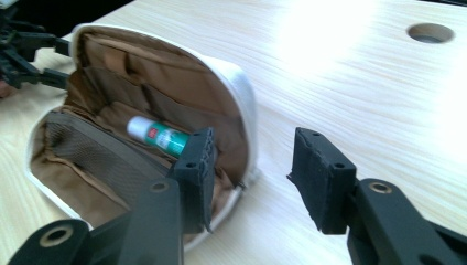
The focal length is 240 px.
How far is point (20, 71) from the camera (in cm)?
30.9
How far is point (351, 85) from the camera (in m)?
0.273
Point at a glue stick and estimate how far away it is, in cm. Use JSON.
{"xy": [148, 130], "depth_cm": 24.0}
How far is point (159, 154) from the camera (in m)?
0.237
